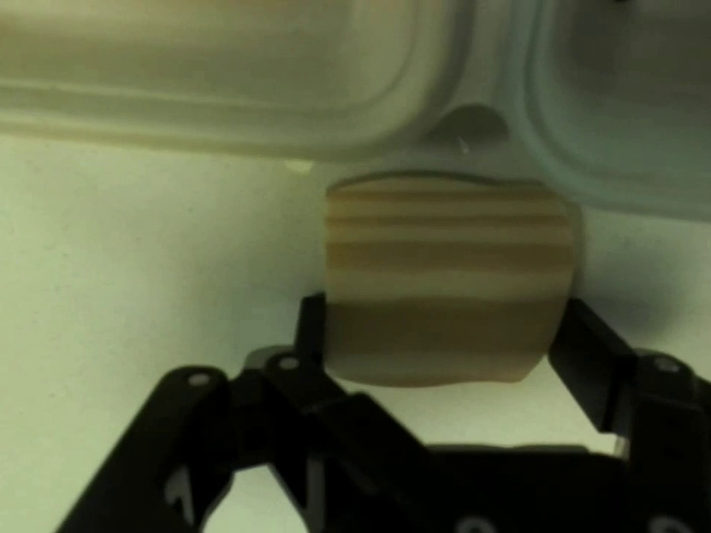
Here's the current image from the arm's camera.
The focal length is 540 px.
So how far away from us is point 559,235 in this picture? No need to be exact. Reply in plain English.
Answer: Point 559,235 lies at roughly 14 centimeters from the camera.
Tell me how far it is between point 695,200 and point 241,84. No need to be exact. Reply in plain English.
Answer: Measured point to point, point 695,200 and point 241,84 are 10 centimeters apart.
For this photo, is point 449,243 or point 695,200 closer to the camera? Reply in plain English.
Answer: In this photo, of point 449,243 and point 695,200, the one closer to the camera is point 695,200.
Find the depth of point 323,290. No need to be exact. Reply in plain English.
Answer: In this image, the depth of point 323,290 is roughly 16 centimeters.
Point 241,84 — depth? No need to be exact. Reply in plain English.
Answer: The z-distance from the camera to point 241,84 is 12 centimeters.
